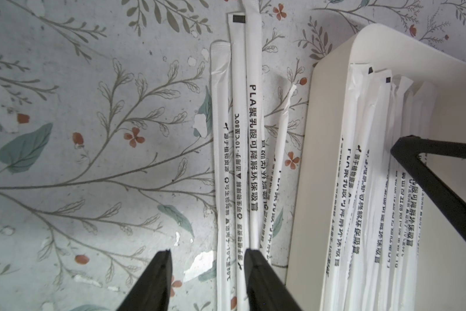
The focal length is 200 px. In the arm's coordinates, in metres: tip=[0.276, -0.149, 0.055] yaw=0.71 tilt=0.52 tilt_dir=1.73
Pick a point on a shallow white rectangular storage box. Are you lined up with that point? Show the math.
Shallow white rectangular storage box: at (440, 299)
Spot straight below the gripper: (194, 223)
Offset right in the picture: about 0.244 m
Offset up in the picture: about -0.092 m
Picture right, in the arm's axes = (cos(yaw), sin(yaw)) = (cos(0.71), sin(0.71)) = (0.758, 0.652)
Picture up, in the arm's axes = (-sin(yaw), cos(yaw)) = (-0.652, 0.758)
Move = offset right * picture right + offset up * picture up = 0.244 * (0.758, 0.652) + (-0.092) * (-0.652, 0.758) = (0.245, 0.089) m
Target = tip + move = (0.276, -0.149) + (0.245, 0.089) = (0.521, -0.060) m
Distance to move = sqrt(0.245^2 + 0.089^2) = 0.261 m
Lined up (within 0.02 m)? 0.261 >= 0.02, so no
